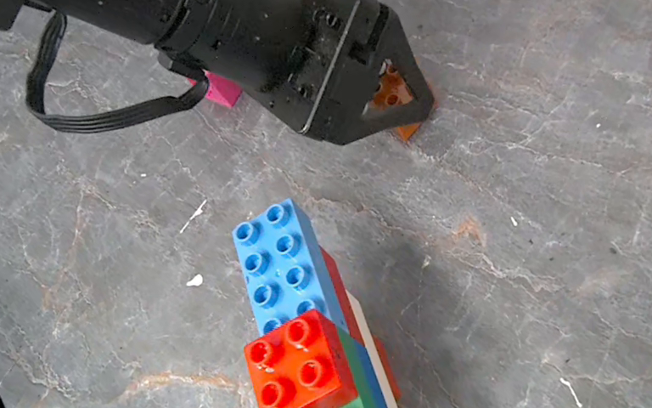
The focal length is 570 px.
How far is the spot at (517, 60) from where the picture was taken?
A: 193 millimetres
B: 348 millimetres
B: 348 millimetres
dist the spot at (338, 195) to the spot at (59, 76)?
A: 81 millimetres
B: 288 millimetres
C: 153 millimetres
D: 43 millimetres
B: 288 millimetres
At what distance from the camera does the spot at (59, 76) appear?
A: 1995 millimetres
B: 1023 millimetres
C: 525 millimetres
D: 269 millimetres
C: 525 millimetres
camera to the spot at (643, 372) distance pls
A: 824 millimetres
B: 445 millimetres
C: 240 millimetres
C: 240 millimetres
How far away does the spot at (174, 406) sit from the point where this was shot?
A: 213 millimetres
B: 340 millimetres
B: 340 millimetres
